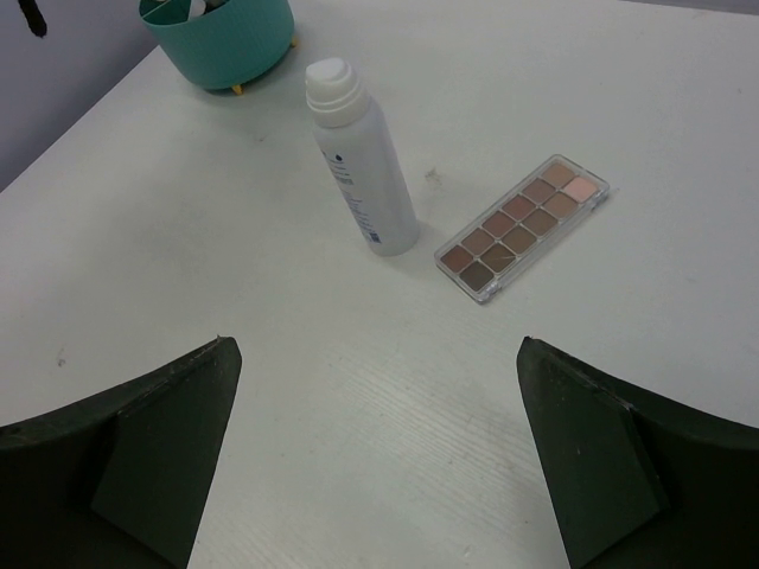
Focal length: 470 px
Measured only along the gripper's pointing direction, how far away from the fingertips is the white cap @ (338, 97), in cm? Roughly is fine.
15 centimetres
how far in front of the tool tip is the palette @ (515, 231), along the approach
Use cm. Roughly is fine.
17 centimetres
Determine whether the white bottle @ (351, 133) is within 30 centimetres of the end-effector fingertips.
Yes
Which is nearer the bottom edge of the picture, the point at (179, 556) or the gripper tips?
The point at (179, 556)
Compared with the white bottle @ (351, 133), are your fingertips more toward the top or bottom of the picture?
Bottom
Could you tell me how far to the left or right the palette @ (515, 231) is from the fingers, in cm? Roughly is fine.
Right by 10 centimetres
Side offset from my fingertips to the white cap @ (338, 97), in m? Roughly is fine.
Left by 0.02 metres
